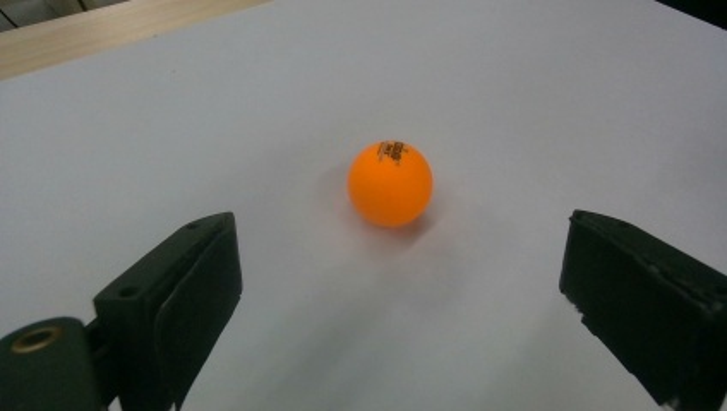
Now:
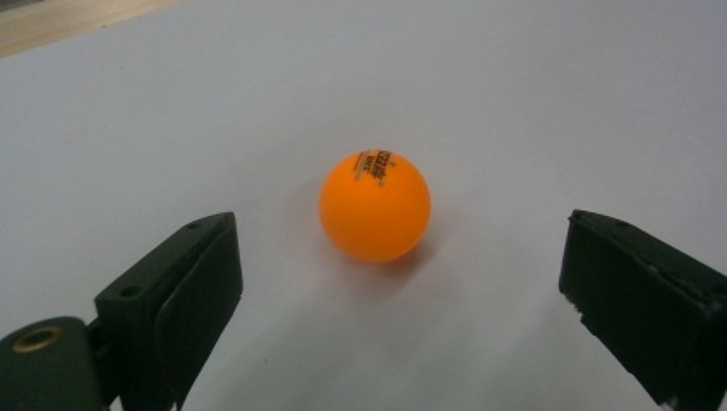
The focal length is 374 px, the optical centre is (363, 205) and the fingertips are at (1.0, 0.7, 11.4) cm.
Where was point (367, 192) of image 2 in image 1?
[388, 170]
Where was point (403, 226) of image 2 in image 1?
[413, 198]
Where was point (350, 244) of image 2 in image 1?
[372, 211]
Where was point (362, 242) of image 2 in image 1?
[382, 208]
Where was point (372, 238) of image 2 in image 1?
[390, 206]
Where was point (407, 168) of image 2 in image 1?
[416, 154]
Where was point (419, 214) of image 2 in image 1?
[424, 189]
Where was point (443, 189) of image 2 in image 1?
[443, 173]
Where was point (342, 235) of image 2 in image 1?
[366, 204]
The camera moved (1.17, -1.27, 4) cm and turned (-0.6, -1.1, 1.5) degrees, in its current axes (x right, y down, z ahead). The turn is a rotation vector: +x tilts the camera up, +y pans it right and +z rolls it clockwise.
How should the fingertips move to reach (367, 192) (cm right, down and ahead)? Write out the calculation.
In image 1: (388, 170)
Lens distortion: small
Without the rotation = (388, 170) rotated by (0.6, 1.1, -1.5) degrees = (394, 165)
Disparity in x = 394 − 367 = 27 px
Pixels from centre = 394 − 363 = 31 px
Depth = (focal length × move right − pixels from centre × move ahead) ÷ disparity = (374 × 1.17 − 31 × 4) ÷ 27 = (437.58 − 124) ÷ 27 = 313.58 ÷ 27 = 11.6 cm
Right of the camera = (x − centre x) × depth ÷ focal length = (367 − 363) × 11.6 ÷ 374 = 0.1 cm
Down from the camera = (y − centre y) × depth ÷ focal length = (192 − 205) × 11.6 ÷ 374 = -0.4 cm
From the fingertips = (right, down, depth) − fingertips = (0.1, -0.4, 11.6) − (1.0, 0.7, 11.4) = (-0.9, -1.1, 0.2) cm
Between the fingers? maybe
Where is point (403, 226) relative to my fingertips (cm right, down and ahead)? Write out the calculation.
In image 1: (413, 198)
Lens distortion: small
Without the rotation = (413, 198) rotated by (0.6, 1.1, -1.5) degrees = (420, 193)
Disparity in y = 193 − 226 = -33 px
Pixels from centre = 193 − 205 = -12 px
Depth = (focal length × move down − pixels from centre × move ahead) ÷ disparity = (374 × (-1.27) − (-12) × 4) ÷ (-33) = (-474.98 − (-48)) ÷ (-33) = -426.98 ÷ (-33) = 12.9 cm
Right of the camera = (x − centre x) × depth ÷ focal length = (403 − 363) × 12.9 ÷ 374 = 1.4 cm
Down from the camera = (y − centre y) × depth ÷ focal length = (226 − 205) × 12.9 ÷ 374 = 0.7 cm
From the fingertips = (right, down, depth) − fingertips = (1.4, 0.7, 12.9) − (1.0, 0.7, 11.4) = (0.4, 0.0, 1.5) cm
Between the fingers? maybe
